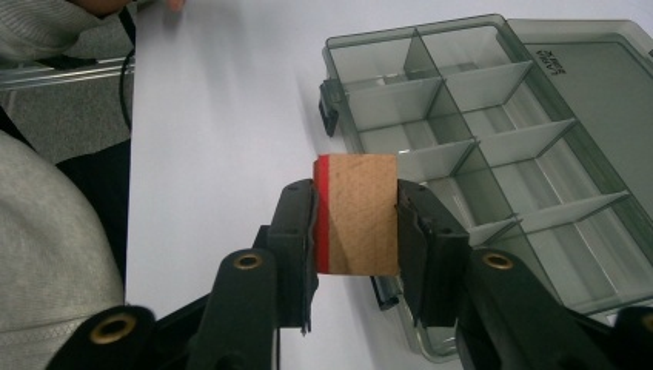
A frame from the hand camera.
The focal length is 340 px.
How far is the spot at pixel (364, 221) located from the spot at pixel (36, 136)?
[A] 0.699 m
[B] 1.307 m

[B] 1.307 m

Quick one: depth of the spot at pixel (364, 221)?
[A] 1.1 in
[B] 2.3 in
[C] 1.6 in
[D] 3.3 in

[D] 3.3 in

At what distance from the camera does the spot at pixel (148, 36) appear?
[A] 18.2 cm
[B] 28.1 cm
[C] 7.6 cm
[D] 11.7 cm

[B] 28.1 cm

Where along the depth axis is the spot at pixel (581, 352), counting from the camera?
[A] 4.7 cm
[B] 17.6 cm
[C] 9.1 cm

[A] 4.7 cm

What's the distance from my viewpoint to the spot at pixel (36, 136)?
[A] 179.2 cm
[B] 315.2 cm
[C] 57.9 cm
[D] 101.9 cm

[D] 101.9 cm

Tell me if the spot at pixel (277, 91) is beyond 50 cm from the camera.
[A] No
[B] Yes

[A] No

